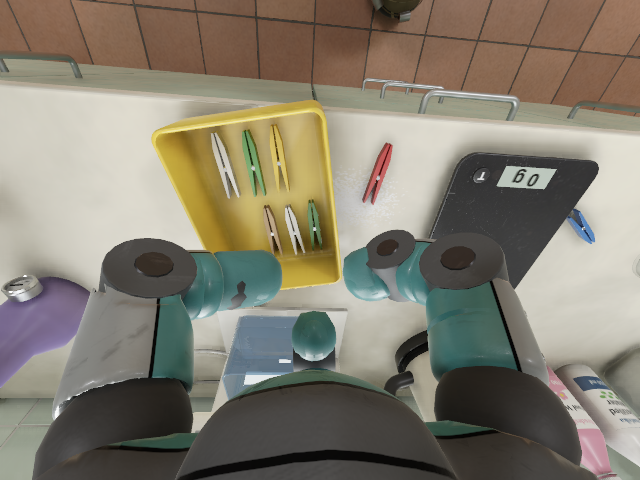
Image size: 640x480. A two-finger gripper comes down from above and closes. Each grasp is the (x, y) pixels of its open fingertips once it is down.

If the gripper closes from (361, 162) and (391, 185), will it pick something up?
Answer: Yes

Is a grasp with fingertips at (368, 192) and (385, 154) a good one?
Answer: No

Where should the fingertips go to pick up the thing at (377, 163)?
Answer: [[362, 171], [391, 177]]

